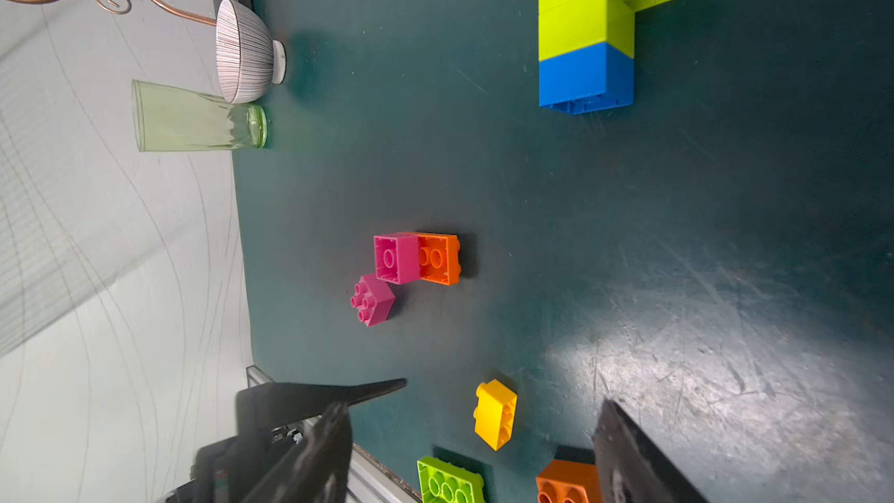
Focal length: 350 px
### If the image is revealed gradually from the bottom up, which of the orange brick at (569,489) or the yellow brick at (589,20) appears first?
The orange brick.

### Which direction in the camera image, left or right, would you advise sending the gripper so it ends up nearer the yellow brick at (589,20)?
Right.

